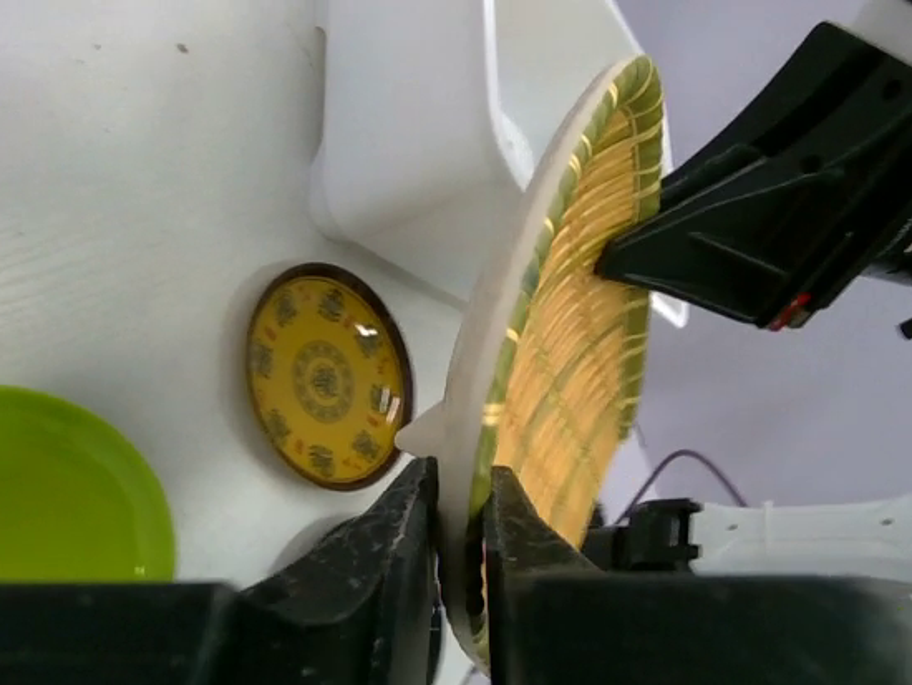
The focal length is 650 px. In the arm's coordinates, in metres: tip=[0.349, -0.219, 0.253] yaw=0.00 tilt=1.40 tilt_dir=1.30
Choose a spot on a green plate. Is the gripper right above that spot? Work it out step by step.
Green plate: at (65, 501)
Going straight down, the gripper lands at: (6, 550)
Error right in the image: about 0.017 m
Error up in the image: about 0.023 m
Image right, in the arm's axes = (cos(yaw), sin(yaw)) = (cos(0.00), sin(0.00)) = (1.000, 0.000)
Image up, in the arm's axes = (-sin(yaw), cos(yaw)) = (0.000, 1.000)
Move = error right * image right + error up * image up = 0.017 * (1.000, 0.000) + 0.023 * (0.000, 1.000) = (0.017, 0.023) m
Target = tip + move = (0.349, -0.219) + (0.017, 0.023) = (0.366, -0.196) m
Distance to move = sqrt(0.017^2 + 0.023^2) = 0.029 m
Lined up (within 0.02 m)? 0.029 >= 0.02, so no
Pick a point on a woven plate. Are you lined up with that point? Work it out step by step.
Woven plate: at (544, 377)
Going straight down, the gripper lands at: (6, 550)
Error right in the image: about 0.055 m
Error up in the image: about 0.046 m
Image right, in the arm's axes = (cos(yaw), sin(yaw)) = (cos(0.00), sin(0.00)) = (1.000, 0.000)
Image up, in the arm's axes = (-sin(yaw), cos(yaw)) = (0.000, 1.000)
Move = error right * image right + error up * image up = 0.055 * (1.000, 0.000) + 0.046 * (0.000, 1.000) = (0.055, 0.046) m
Target = tip + move = (0.349, -0.219) + (0.055, 0.046) = (0.404, -0.173) m
Distance to move = sqrt(0.055^2 + 0.046^2) = 0.072 m
Lined up (within 0.02 m)? 0.072 >= 0.02, so no
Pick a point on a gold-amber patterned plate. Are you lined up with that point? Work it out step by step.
Gold-amber patterned plate: at (330, 385)
Going straight down, the gripper lands at: (6, 550)
Error right in the image: about 0.165 m
Error up in the image: about 0.131 m
Image right, in the arm's axes = (cos(yaw), sin(yaw)) = (cos(0.00), sin(0.00)) = (1.000, 0.000)
Image up, in the arm's axes = (-sin(yaw), cos(yaw)) = (0.000, 1.000)
Move = error right * image right + error up * image up = 0.165 * (1.000, 0.000) + 0.131 * (0.000, 1.000) = (0.165, 0.131) m
Target = tip + move = (0.349, -0.219) + (0.165, 0.131) = (0.514, -0.088) m
Distance to move = sqrt(0.165^2 + 0.131^2) = 0.211 m
Lined up (within 0.02 m)? 0.211 >= 0.02, so no
